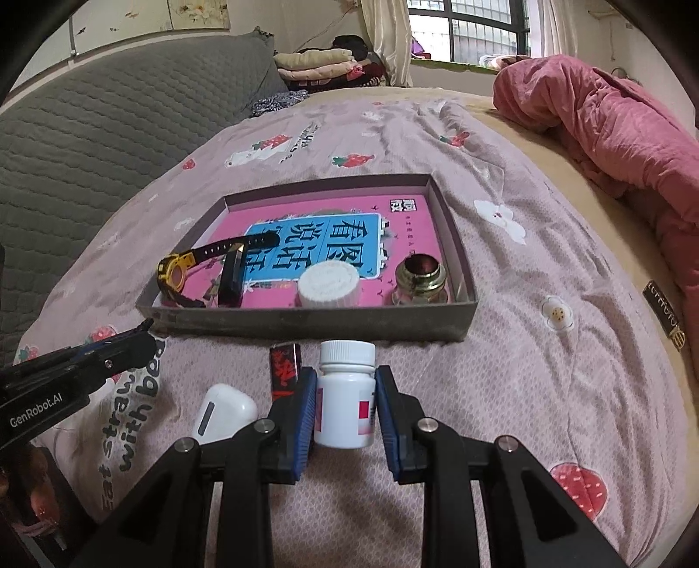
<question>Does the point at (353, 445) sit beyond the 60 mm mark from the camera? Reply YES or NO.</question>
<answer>YES.</answer>
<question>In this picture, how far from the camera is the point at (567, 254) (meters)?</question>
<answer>0.217 m.</answer>
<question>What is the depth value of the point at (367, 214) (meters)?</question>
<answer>0.302 m.</answer>
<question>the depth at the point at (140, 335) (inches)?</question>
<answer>5.1 in.</answer>
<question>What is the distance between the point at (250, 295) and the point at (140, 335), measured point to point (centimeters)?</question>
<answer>11.5 cm.</answer>
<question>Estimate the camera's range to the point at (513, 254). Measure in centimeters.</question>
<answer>21.9 cm.</answer>
